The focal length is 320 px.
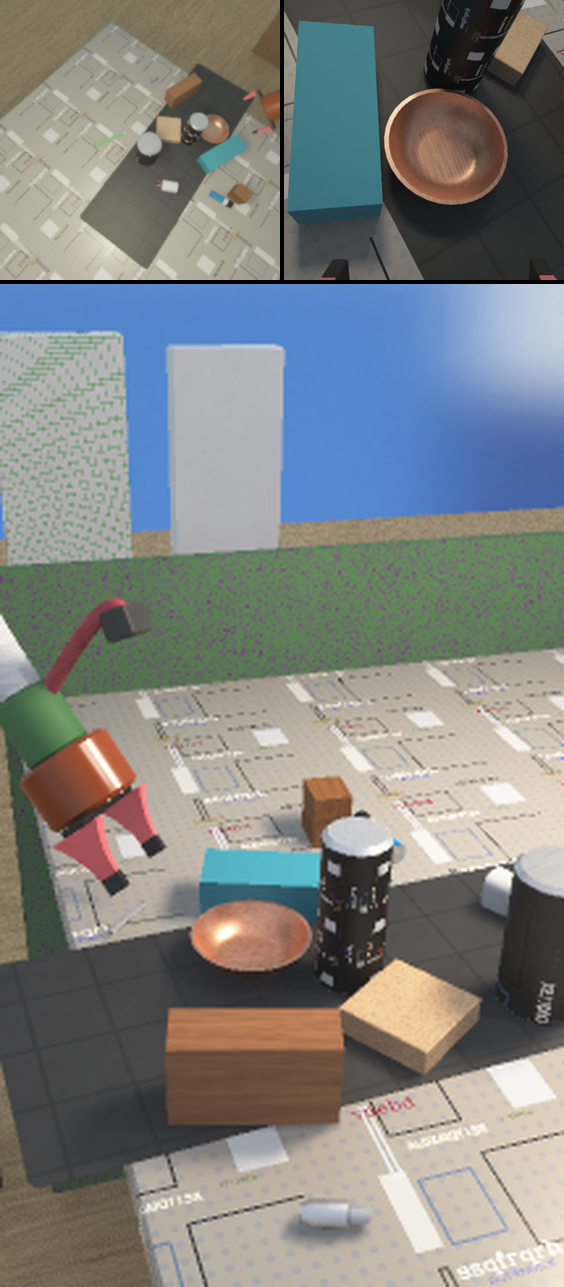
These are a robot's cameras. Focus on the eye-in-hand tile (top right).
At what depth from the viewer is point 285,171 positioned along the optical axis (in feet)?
0.806

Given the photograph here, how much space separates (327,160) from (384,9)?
0.182m

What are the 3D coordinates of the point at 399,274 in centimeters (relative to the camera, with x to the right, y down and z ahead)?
(-1.7, 9.3, 22.8)

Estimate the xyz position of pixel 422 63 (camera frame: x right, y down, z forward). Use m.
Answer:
(-0.001, -0.071, 0.306)

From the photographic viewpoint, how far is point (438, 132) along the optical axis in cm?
27.4

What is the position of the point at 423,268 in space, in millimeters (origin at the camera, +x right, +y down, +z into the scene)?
(0, 91, 232)

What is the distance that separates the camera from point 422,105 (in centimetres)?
26.9

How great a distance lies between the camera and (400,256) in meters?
0.233

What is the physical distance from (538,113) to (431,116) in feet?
0.356

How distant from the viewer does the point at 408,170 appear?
0.822 ft

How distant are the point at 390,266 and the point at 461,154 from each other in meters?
0.101

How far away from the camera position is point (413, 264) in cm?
23.2

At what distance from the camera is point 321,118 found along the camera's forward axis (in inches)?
8.88

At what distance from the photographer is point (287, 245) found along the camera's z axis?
0.226 m

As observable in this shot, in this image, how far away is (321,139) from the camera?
219 millimetres
